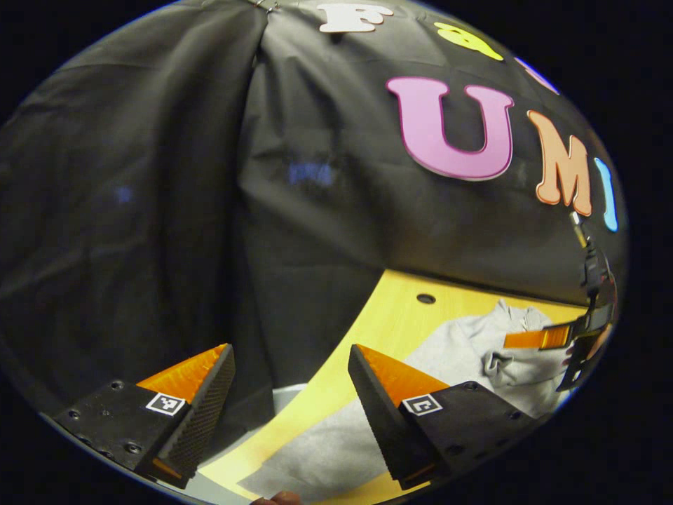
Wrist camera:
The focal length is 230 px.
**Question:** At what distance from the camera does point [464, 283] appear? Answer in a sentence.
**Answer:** The camera is 23.3 in from point [464, 283].

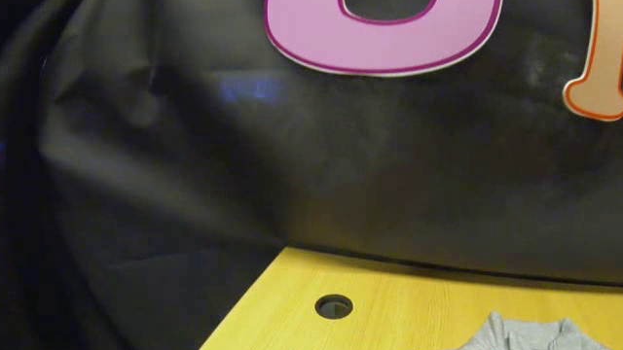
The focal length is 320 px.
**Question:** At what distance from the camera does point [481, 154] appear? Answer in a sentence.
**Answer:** The camera is 12.0 in from point [481, 154].

